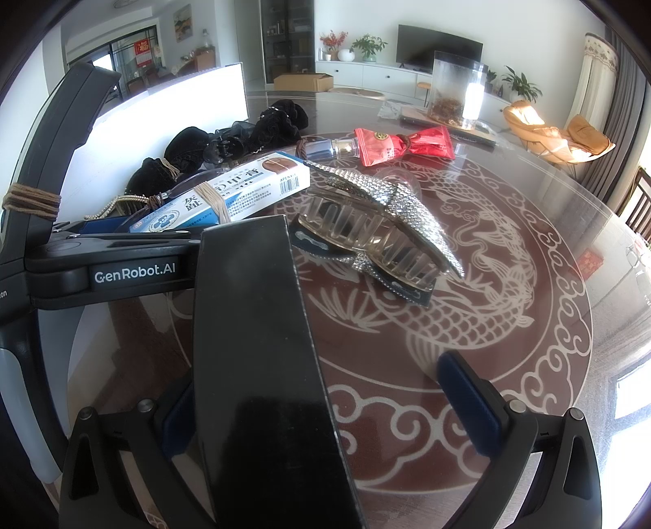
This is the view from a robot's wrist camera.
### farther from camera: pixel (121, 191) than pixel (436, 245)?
Yes.

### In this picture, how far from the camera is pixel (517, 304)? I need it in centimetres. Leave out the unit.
13.3

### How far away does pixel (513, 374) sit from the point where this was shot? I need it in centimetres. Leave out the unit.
10.6

